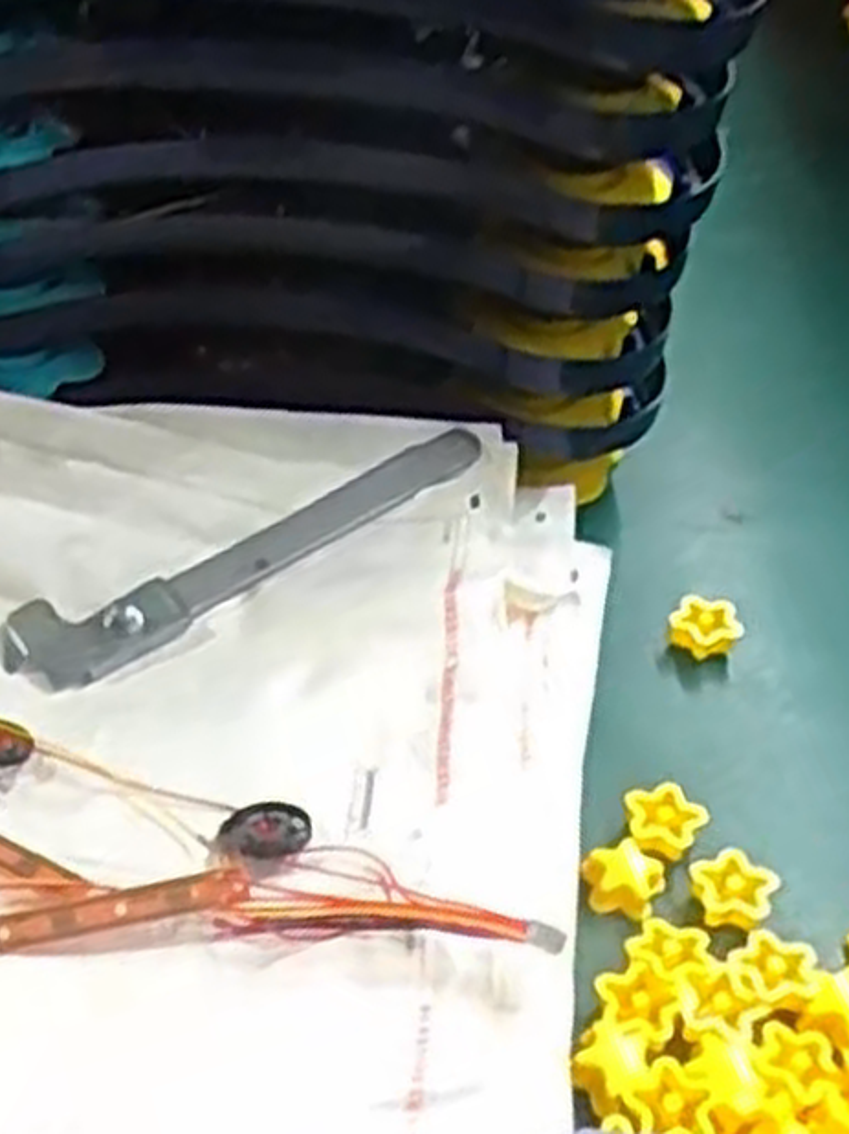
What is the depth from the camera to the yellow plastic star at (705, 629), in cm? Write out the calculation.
Opposite edges: (665, 631), (745, 630)
Real size parallel to the image plane ≈ 3.2 cm
Apparent size = √((745 − 665)² + (631 − 630)²) = 80 px
Focal length ≈ 1450 px
Distance from the camera = focal length × real size / apparent size = 1450 × 3.2 / 80 = 58.0 cm
